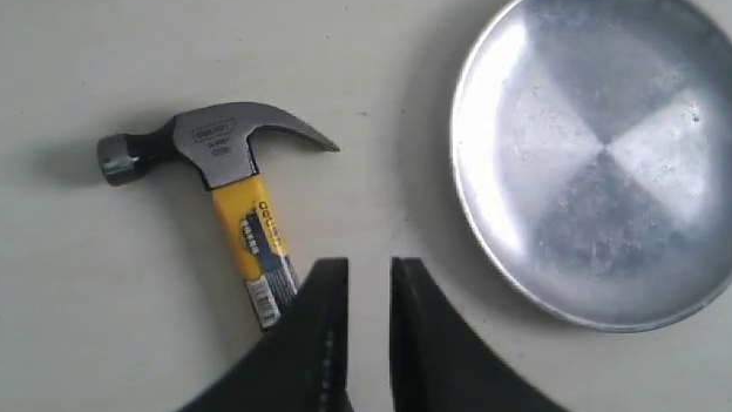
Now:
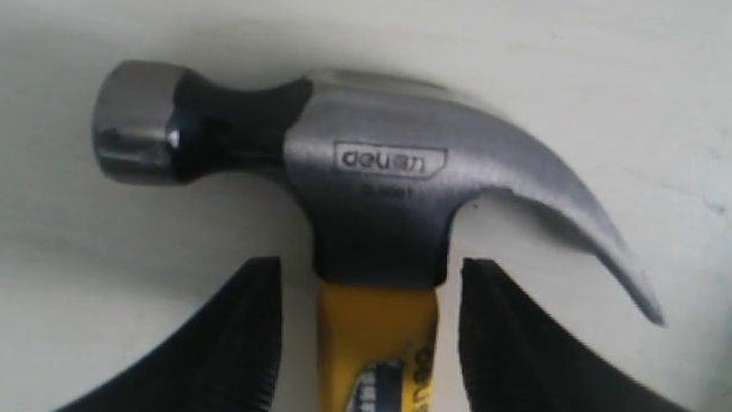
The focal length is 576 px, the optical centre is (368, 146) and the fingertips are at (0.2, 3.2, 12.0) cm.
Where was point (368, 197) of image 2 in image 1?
[212, 147]
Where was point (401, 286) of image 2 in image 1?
[241, 178]
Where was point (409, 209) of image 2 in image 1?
[230, 146]
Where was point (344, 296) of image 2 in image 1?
[220, 192]
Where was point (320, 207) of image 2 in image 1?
[196, 159]
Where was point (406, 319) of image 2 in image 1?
[249, 191]
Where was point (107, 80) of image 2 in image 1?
[97, 147]
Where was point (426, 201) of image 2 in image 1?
[235, 140]
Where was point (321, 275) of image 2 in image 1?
[208, 188]
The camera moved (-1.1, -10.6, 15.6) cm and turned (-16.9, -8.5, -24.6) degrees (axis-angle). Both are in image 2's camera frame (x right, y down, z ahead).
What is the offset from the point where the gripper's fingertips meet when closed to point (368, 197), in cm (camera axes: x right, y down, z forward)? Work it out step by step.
Match in image 1: (212, 147)
Lens distortion: small
Corrected for the turn = (212, 147) rotated by (16.9, 8.5, 24.6) degrees = (343, -71)
Parallax in y = -71 - 197 = -268 px
Pixels from centre = -71 - 146 = -217 px
Depth = (focal length * move down - pixels from centre * move ahead) / parallax = (576 * (-10.6) - (-217) * 15.6) / (-268) = (-6105.6 - (-3385.2)) / (-268) = -2720.4 / (-268) = 10.2 cm
Right of the camera = (x - centre x) * depth / focal length = (368 - 368) * 10.2 / 576 = 0.0 cm
Down from the camera = (y - centre y) * depth / focal length = (197 - 146) * 10.2 / 576 = 0.9 cm
From the fingertips = (right, down, depth) - fingertips = (0.0, 0.9, 10.2) - (0.2, 3.2, 12.0) = (-0.2, -2.3, -1.8) cm
Between the fingers? no
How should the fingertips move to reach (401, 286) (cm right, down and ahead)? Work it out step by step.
Match in image 1: (241, 178)
Lens distortion: small
Corrected for the turn = (241, 178) rotated by (16.9, 8.5, 24.6) degrees = (358, -28)
Parallax in y = -28 - 286 = -314 px
Pixels from centre = -28 - 146 = -174 px
Depth = (focal length * move down - pixels from centre * move ahead) / parallax = (576 * (-10.6) - (-174) * 15.6) / (-314) = (-6105.6 - (-2714.4)) / (-314) = -3391.2 / (-314) = 10.8 cm
Right of the camera = (x - centre x) * depth / focal length = (401 - 368) * 10.8 / 576 = 0.6 cm
Down from the camera = (y - centre y) * depth / focal length = (286 - 146) * 10.8 / 576 = 2.6 cm
From the fingertips = (right, down, depth) - fingertips = (0.6, 2.6, 10.8) - (0.2, 3.2, 12.0) = (0.4, -0.6, -1.2) cm
Between the fingers? yes
